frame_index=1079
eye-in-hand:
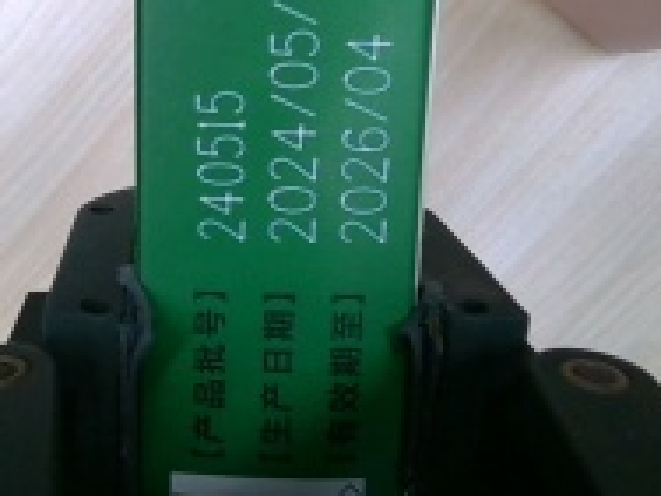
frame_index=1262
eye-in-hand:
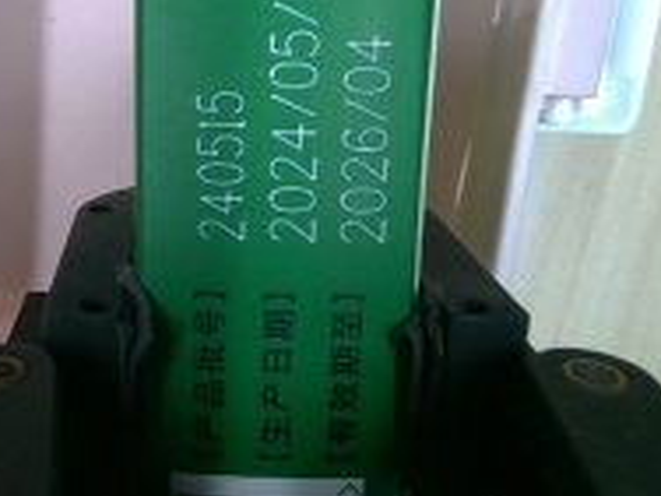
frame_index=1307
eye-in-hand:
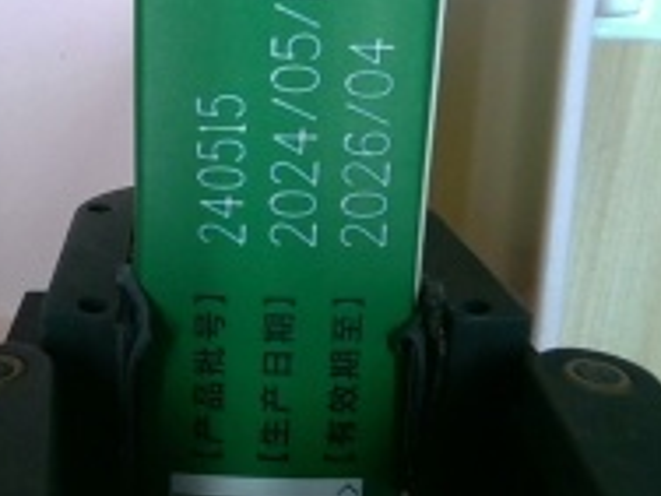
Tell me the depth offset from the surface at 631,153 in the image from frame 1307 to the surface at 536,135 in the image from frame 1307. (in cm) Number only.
-13.6
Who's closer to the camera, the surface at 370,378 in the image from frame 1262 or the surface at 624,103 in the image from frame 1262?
surface at 370,378 in the image from frame 1262
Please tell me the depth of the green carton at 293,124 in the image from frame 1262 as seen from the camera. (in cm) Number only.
7.6
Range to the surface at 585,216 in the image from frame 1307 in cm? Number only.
23.7
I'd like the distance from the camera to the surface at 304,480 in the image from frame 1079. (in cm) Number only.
8.4
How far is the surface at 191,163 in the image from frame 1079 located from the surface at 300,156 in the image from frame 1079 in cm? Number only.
1.1
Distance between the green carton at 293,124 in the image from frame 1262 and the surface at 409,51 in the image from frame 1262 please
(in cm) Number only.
1.3
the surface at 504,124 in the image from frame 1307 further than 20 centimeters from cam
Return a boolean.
False
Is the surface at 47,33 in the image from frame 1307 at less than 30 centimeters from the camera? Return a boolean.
True
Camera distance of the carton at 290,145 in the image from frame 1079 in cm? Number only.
7.7
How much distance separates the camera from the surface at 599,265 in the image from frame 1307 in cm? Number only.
24.2
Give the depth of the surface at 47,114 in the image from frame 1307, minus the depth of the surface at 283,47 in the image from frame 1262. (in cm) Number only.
12.4
